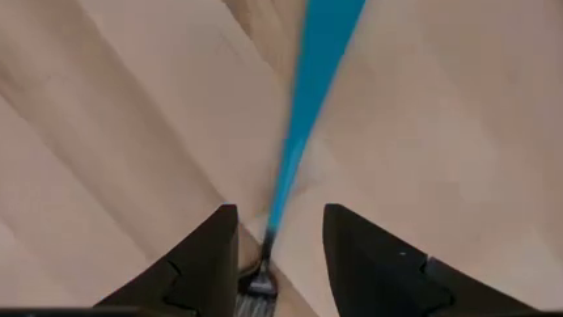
The fingertips would draw level with the blue-handled fork at <299, 100> after a forward move of 2.0 inches.
In the plane normal to the approach direction, the tool must move to align with the blue-handled fork at <299, 100> by 0.3 inches to the right and 0.7 inches up.
